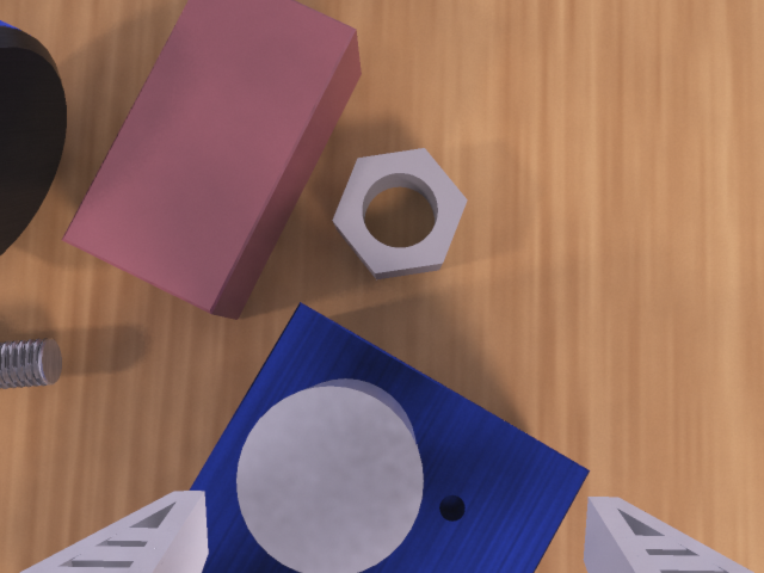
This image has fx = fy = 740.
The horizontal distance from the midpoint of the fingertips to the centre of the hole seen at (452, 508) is 2cm.
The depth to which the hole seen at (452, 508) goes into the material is 1cm.
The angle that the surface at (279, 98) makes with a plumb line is 90 deg.
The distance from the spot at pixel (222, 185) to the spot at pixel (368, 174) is 5cm.
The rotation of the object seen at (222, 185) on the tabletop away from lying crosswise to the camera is 64 deg.
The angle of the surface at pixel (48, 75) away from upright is 0 deg.
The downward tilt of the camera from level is 85 deg.
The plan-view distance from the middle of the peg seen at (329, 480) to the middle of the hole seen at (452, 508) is 3cm.
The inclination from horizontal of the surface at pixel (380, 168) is 1 deg.
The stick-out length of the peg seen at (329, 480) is 4cm.
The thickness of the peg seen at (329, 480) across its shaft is 3cm.
